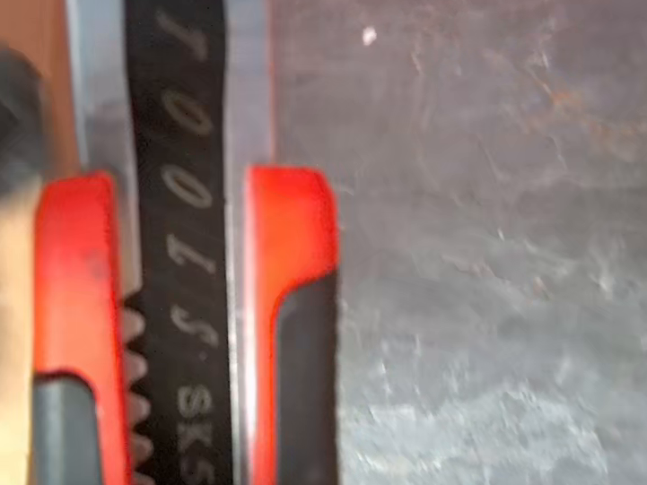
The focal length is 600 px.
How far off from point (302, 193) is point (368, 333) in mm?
244

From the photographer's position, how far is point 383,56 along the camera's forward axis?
0.321 metres

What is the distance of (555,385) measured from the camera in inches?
11.68

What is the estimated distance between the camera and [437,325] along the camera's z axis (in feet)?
0.986

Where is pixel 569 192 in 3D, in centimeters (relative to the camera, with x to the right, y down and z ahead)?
(10.8, -2.0, 31.0)

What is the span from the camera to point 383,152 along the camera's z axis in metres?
0.313

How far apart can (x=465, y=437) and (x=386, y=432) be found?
3.5cm

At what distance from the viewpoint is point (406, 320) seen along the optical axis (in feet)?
0.987

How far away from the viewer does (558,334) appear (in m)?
0.300

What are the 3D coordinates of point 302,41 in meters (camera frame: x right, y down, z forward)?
(-0.014, -0.096, 0.323)

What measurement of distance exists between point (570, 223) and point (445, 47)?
0.322ft

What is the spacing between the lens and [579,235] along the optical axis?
307 mm

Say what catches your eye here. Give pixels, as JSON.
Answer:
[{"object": "black blade", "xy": [179, 39]}, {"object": "utility knife", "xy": [284, 228]}]

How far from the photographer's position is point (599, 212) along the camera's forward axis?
0.309 m
